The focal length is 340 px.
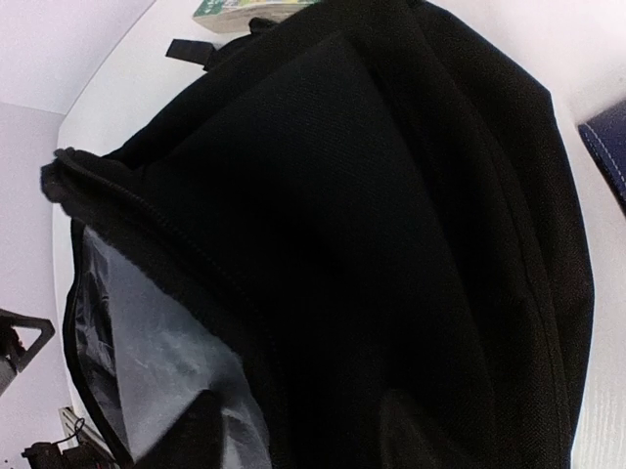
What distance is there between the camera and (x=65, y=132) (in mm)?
632

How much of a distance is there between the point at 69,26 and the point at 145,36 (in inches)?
8.64

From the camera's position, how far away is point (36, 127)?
0.64 m

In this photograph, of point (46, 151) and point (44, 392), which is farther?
point (46, 151)

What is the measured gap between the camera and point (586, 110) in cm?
12.6

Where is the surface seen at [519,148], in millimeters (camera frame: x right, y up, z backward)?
(92, 37, -122)

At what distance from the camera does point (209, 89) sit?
15.9 centimetres

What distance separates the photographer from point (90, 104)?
52.5 cm

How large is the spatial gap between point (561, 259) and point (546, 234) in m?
0.01

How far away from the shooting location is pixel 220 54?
25.1cm

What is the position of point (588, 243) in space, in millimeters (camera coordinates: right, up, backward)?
(141, -4, -127)

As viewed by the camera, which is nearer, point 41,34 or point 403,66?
point 403,66

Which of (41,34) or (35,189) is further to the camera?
(35,189)

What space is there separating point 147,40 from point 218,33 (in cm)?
19.5

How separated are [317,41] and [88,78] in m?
0.74

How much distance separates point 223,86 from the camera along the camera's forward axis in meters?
0.15

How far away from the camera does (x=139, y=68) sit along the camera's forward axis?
1.321ft
